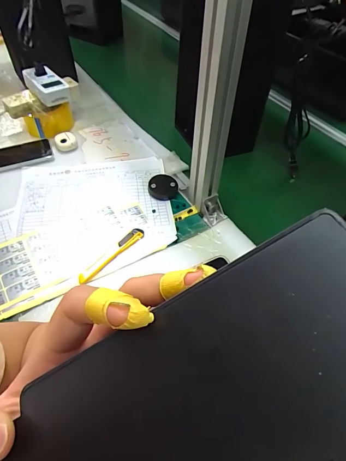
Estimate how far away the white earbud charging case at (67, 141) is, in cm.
74.8
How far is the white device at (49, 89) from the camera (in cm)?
73.5
